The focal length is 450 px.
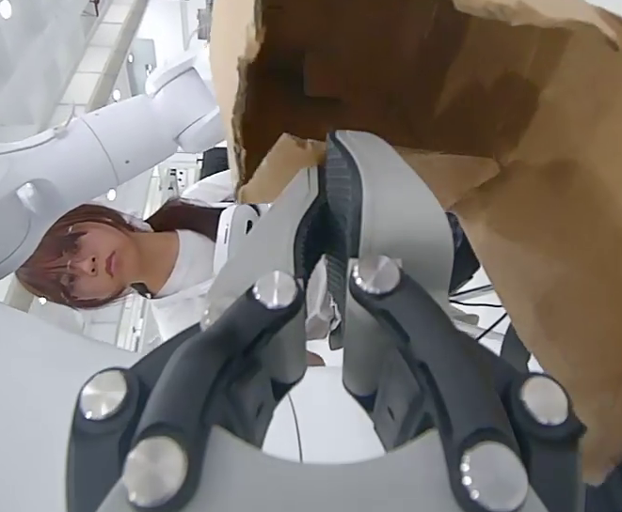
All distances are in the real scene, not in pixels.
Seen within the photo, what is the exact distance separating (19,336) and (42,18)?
6627 mm

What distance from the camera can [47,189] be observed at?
0.46m

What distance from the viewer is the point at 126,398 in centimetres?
7.7

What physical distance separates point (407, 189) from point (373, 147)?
1.6cm

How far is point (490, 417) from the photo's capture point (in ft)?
0.22

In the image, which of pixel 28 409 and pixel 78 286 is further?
pixel 78 286

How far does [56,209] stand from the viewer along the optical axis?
0.48 meters

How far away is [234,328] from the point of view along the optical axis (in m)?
0.08

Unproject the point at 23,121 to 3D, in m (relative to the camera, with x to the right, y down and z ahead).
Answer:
(-3.393, -1.544, 5.143)

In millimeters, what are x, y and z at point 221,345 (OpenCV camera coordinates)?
(-15, 15, 80)

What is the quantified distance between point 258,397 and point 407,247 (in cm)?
4.2

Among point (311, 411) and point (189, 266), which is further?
point (189, 266)

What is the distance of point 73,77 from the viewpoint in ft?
18.69

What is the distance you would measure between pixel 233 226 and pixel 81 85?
5.98m

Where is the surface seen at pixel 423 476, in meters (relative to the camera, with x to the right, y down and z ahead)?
(0.015, 0.029, 0.064)

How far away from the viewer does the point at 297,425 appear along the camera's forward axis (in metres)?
0.39

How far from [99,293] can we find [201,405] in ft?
2.74

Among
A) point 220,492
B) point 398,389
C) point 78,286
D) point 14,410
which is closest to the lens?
point 220,492

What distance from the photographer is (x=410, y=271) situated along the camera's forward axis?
9.9 cm

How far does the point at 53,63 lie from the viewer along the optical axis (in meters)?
5.42

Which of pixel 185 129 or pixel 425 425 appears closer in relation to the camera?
pixel 425 425

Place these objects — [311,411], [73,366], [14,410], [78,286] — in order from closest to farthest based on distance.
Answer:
[14,410] < [73,366] < [311,411] < [78,286]
